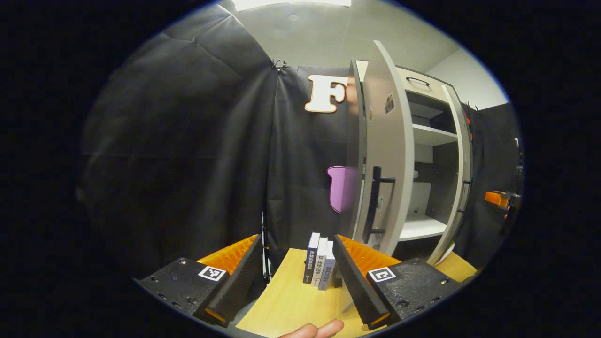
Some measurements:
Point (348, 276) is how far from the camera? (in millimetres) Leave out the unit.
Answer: 77
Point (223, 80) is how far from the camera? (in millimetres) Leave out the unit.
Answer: 362
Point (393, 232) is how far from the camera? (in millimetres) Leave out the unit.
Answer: 167
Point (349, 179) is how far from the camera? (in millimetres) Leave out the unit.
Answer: 574
